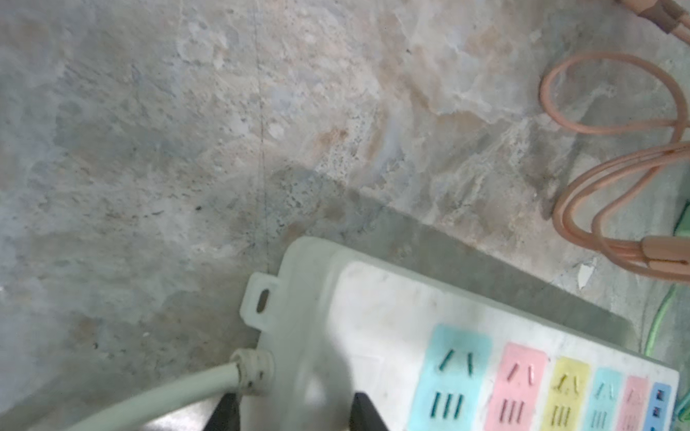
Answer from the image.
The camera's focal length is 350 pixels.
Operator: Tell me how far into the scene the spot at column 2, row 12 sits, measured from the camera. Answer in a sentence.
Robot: I'd estimate 6.6 cm.
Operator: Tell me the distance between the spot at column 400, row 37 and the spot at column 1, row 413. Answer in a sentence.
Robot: The distance is about 16.4 cm.
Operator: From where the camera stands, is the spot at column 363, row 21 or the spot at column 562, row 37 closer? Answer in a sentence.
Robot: The spot at column 363, row 21 is in front.
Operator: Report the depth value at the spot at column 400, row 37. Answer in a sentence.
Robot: Its depth is about 13.9 cm.
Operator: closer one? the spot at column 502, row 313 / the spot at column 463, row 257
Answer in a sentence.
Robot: The spot at column 502, row 313 is the nearer one.
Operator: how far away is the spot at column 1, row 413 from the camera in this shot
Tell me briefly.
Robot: Maybe 7.1 cm.
